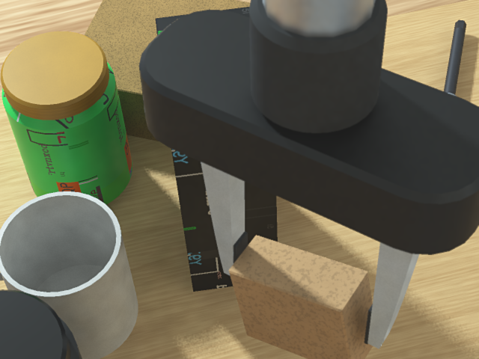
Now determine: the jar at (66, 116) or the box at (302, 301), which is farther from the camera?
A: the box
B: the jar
B
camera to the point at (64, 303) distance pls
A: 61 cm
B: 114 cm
A
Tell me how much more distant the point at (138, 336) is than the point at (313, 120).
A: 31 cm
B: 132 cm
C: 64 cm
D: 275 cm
A
